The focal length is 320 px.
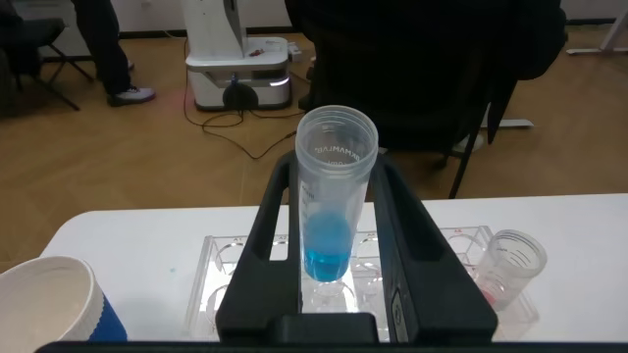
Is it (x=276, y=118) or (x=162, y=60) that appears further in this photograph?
(x=162, y=60)

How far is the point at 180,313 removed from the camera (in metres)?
0.278

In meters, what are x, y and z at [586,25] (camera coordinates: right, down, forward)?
(2.641, -1.427, 2.985)

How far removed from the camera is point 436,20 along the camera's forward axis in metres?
0.650

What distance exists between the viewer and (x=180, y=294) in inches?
11.44

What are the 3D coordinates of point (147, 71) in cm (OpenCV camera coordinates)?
(-117.2, -76.1, 230.2)

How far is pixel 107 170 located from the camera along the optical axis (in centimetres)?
149.6

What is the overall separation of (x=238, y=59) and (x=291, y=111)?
1.341 feet

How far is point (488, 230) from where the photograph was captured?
0.328m

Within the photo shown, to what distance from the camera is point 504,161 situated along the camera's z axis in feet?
5.026

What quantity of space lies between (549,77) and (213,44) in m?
2.248

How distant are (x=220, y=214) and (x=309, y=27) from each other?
0.605 meters

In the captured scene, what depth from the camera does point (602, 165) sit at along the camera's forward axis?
1.507m

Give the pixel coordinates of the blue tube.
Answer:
[332,216]

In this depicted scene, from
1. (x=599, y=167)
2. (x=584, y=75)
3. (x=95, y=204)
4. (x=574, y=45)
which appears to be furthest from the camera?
(x=574, y=45)

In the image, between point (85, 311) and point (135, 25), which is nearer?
point (85, 311)

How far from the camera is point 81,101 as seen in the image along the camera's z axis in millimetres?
1974

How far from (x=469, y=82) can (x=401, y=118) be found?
0.200m
